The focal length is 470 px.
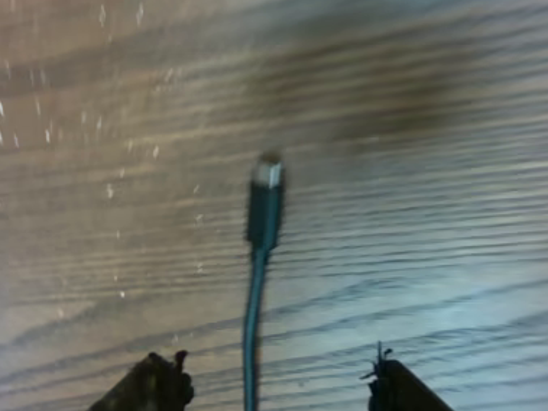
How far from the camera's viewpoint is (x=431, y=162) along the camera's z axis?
139mm

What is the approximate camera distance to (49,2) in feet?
0.494

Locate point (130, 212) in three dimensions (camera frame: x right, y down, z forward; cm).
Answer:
(-5.1, 0.2, 17.0)

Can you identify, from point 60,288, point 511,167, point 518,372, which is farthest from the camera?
point 60,288

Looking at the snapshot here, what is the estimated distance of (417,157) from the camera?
139mm

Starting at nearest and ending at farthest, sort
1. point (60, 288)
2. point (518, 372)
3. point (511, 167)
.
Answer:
point (511, 167), point (518, 372), point (60, 288)

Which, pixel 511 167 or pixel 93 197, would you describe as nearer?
pixel 511 167

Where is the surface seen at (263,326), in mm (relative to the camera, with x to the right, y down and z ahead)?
(-4, 44, 173)

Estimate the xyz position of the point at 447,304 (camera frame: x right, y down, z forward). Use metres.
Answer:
(0.057, 0.033, 0.153)

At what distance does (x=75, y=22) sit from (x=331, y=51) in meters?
0.083

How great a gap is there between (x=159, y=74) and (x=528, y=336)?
146 mm

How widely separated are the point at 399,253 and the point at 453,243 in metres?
0.017

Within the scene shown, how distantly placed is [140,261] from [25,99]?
70mm

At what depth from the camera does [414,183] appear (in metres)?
0.142

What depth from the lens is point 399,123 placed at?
13.7cm

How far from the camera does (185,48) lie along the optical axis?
0.145 m

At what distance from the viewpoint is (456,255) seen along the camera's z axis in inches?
5.77

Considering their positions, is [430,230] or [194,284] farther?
[194,284]

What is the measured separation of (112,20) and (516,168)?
13.0 cm

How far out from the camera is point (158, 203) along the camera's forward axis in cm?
16.6

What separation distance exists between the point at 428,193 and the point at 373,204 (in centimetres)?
1.7

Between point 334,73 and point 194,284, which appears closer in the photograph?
point 334,73

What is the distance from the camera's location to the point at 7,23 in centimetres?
15.7
